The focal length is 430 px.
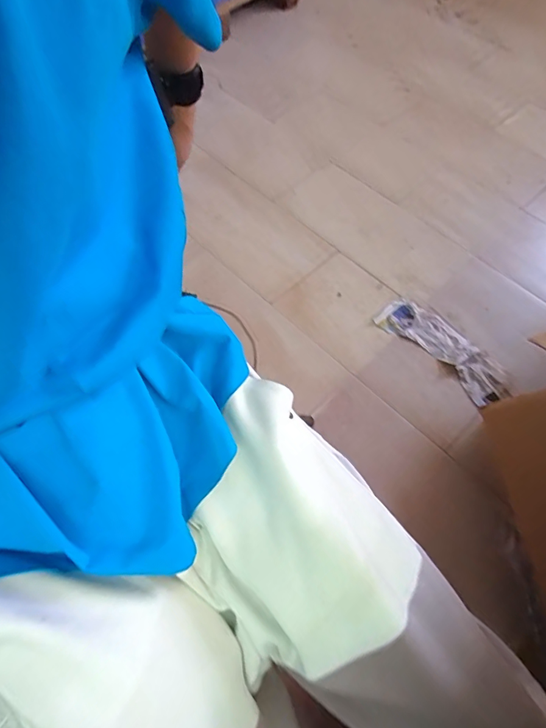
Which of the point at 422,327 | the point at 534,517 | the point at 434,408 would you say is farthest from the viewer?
the point at 422,327

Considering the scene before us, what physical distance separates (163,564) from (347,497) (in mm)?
165

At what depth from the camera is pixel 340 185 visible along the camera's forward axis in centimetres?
143.0

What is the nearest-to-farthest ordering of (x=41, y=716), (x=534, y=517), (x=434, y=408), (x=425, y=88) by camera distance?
(x=41, y=716) → (x=534, y=517) → (x=434, y=408) → (x=425, y=88)

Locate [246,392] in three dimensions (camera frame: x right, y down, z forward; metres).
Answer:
(-0.024, 0.026, 0.389)

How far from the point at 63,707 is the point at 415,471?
0.923m

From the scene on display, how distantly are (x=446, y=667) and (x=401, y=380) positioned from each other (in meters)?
0.844

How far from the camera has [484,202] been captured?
1.458 m

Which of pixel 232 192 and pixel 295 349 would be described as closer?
pixel 295 349

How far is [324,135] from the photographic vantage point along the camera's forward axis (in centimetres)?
158.3

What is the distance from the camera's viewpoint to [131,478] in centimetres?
32.5

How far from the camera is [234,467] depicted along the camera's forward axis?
1.222 feet

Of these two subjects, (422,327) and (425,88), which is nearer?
(422,327)

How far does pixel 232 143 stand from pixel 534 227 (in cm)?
107.8

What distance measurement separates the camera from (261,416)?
374 mm

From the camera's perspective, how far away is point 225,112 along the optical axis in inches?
63.60

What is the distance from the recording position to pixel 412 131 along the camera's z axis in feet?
5.338

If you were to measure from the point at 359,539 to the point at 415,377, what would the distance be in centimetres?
84.2

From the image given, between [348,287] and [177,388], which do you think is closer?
[177,388]

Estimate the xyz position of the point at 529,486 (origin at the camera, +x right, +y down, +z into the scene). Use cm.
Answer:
(56.5, 26.9, 94.3)

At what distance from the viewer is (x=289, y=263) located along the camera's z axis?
130.1 centimetres

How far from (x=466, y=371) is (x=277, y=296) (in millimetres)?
555

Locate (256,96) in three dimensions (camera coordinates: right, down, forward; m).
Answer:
(-0.063, -1.042, 1.670)
